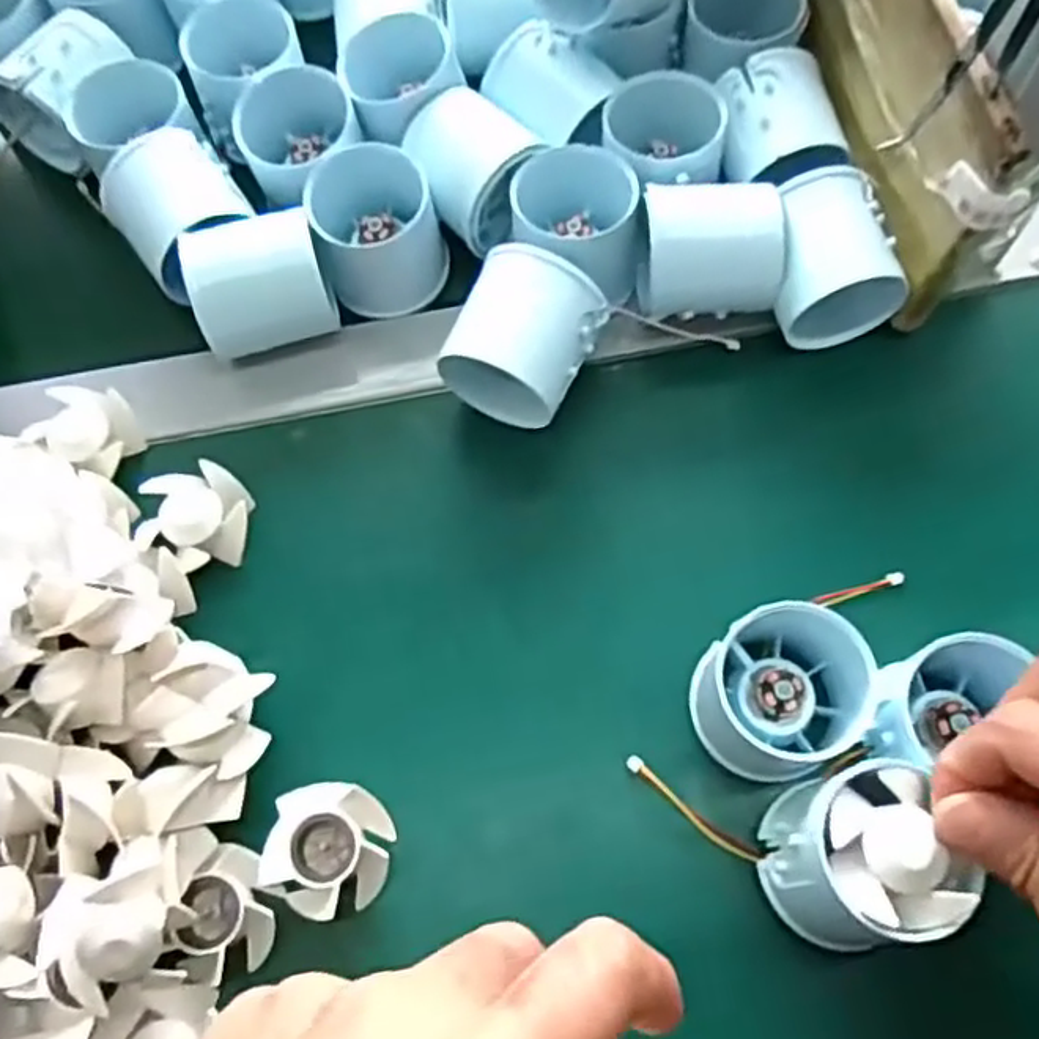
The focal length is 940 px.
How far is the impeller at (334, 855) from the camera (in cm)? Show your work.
Edges: (260, 856), (390, 855)
Physical span: about 4.5 cm
Span in pixels = sqrt((390 - 260)^2 + (856 - 855)^2) = 130 px
Depth = focal length * physical span / span in pixels = 940 * 4.5 / 130 = 32.5 cm
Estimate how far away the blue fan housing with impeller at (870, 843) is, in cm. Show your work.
Edges: (756, 875), (986, 875)
Physical span: about 7.3 cm
Span in pixels = 986 - 756 = 230 px
Depth = focal length * physical span / span in pixels = 940 * 7.3 / 230 = 29.8 cm
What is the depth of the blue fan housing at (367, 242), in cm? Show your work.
Edges: (349, 145), (404, 316)
Physical span: about 7.6 cm
Span in pixels = sqrt((404 - 349)^2 + (316 - 145)^2) = 180 px
Depth = focal length * physical span / span in pixels = 940 * 7.6 / 180 = 39.7 cm
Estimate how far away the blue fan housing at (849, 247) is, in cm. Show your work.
Edges: (841, 166), (841, 344)
Physical span: about 7.3 cm
Span in pixels = 344 - 166 = 178 px
Depth = focal length * physical span / span in pixels = 940 * 7.3 / 178 = 38.6 cm
